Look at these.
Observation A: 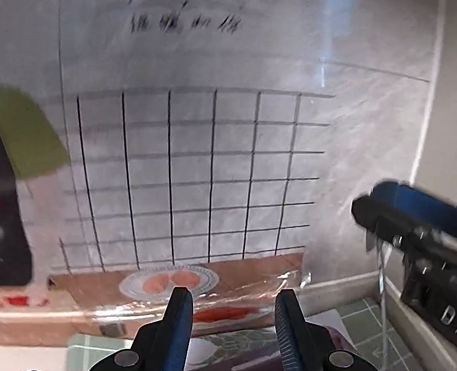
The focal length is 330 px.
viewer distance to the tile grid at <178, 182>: 0.311 m.
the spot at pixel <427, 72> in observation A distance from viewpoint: 0.318 m.
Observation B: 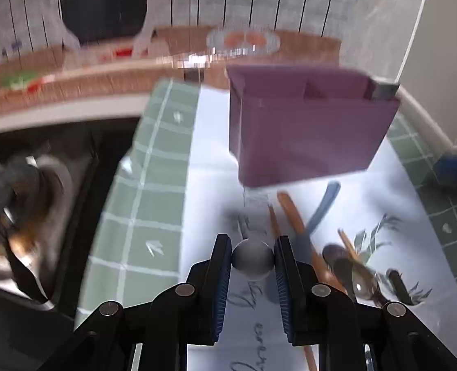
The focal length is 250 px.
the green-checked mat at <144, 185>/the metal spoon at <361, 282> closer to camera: The metal spoon.
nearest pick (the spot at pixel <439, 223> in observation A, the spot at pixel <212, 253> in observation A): The spot at pixel <439, 223> in observation A.
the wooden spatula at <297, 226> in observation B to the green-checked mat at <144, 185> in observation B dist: 0.164 m.
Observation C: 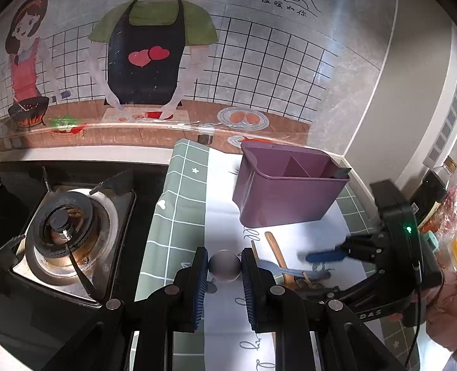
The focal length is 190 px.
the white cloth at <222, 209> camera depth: 0.323 m.
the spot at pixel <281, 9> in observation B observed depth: 0.308 m.
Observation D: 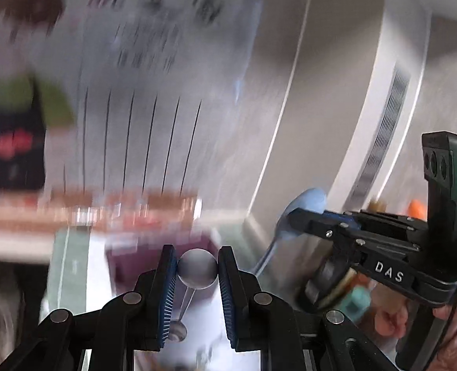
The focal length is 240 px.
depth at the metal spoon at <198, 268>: 0.115 m.
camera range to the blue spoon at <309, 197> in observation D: 0.215 m.
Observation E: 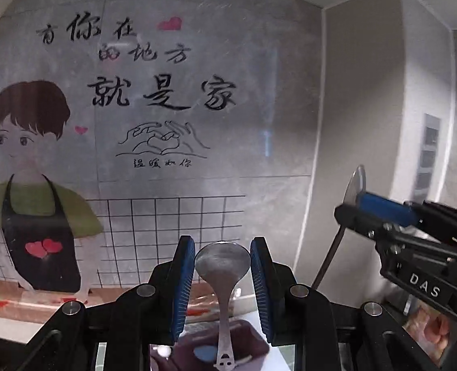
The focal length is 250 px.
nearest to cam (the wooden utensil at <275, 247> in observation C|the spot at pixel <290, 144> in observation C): The wooden utensil at <275, 247> in observation C.
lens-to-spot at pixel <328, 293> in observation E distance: 0.435 m.
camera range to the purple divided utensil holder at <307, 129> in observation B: 0.222 m.
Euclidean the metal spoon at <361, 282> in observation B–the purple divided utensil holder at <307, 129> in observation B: 0.155 m.
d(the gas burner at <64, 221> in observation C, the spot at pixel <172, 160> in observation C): 0.228 m.
